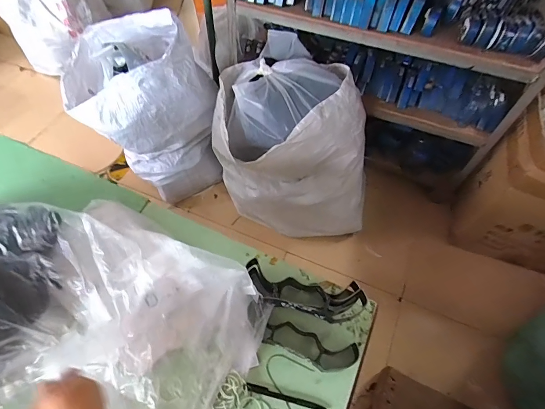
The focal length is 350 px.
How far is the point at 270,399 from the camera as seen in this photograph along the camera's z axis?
1.860 ft

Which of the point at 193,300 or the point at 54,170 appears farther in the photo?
the point at 54,170

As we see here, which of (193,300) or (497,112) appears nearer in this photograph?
(193,300)

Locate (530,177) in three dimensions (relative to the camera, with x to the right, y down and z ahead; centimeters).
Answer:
(83.9, -8.8, 118.0)

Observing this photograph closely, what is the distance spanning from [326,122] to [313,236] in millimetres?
546

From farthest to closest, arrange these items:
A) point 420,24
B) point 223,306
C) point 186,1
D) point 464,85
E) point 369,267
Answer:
point 186,1 → point 369,267 → point 464,85 → point 420,24 → point 223,306

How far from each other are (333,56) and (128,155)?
3.109 ft

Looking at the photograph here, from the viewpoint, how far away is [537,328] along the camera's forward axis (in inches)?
41.63

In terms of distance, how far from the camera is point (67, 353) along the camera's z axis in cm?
55.7

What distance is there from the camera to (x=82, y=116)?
1.262 m

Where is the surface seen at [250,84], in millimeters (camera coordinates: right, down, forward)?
(-75, -400, 1146)

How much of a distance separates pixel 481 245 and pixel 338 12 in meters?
1.092

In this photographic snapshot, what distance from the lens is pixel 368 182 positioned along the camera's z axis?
156.6cm

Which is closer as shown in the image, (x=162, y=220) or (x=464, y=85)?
(x=162, y=220)

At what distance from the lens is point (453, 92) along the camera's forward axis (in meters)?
1.276

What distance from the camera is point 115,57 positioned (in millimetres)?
1241

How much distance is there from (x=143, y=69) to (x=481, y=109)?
1.195 m

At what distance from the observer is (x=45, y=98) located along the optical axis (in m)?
1.863

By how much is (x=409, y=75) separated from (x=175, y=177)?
102.3 centimetres

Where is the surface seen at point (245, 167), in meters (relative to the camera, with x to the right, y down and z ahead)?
(-0.108, -0.143, 1.331)

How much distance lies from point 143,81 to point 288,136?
0.556 metres

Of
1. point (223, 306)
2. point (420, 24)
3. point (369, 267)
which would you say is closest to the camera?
point (223, 306)

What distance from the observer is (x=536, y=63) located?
3.355 ft
